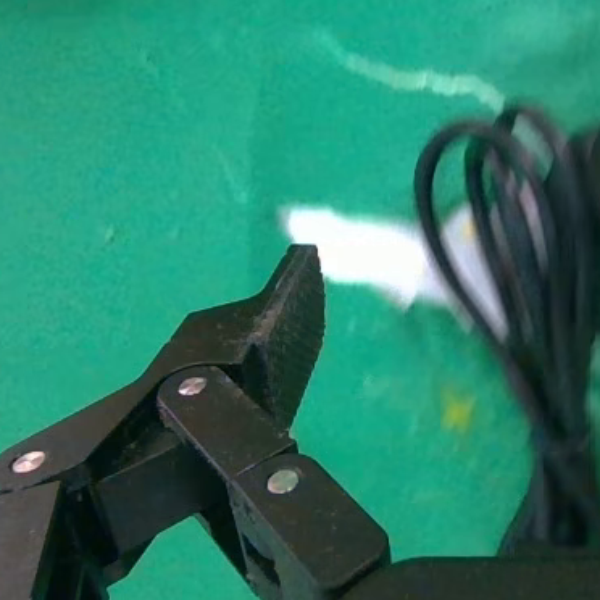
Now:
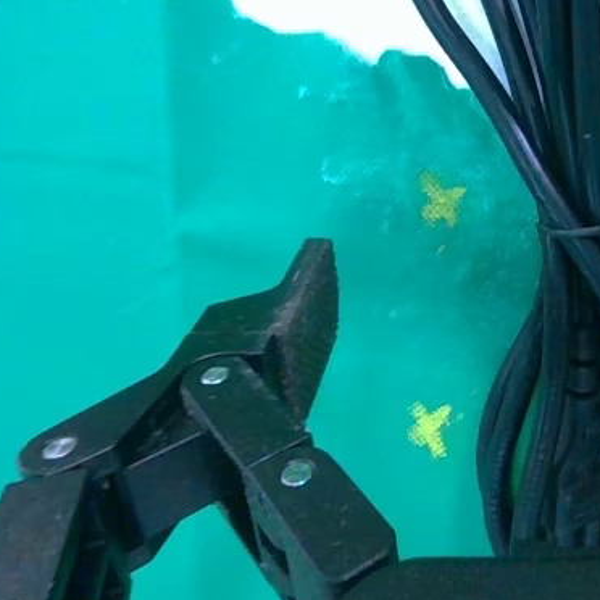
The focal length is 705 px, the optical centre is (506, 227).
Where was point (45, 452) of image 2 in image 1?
on the gripper
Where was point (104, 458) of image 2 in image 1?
on the gripper
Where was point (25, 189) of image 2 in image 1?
hidden
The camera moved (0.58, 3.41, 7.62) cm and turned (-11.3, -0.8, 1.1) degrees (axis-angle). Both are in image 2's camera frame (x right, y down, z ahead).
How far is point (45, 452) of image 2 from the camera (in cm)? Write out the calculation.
Match in image 1: it moves with the camera, so can't triangulate
Estimated depth ≈ 9.5 cm
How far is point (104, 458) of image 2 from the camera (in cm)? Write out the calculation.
Match in image 1: it moves with the camera, so can't triangulate
Estimated depth ≈ 9.5 cm
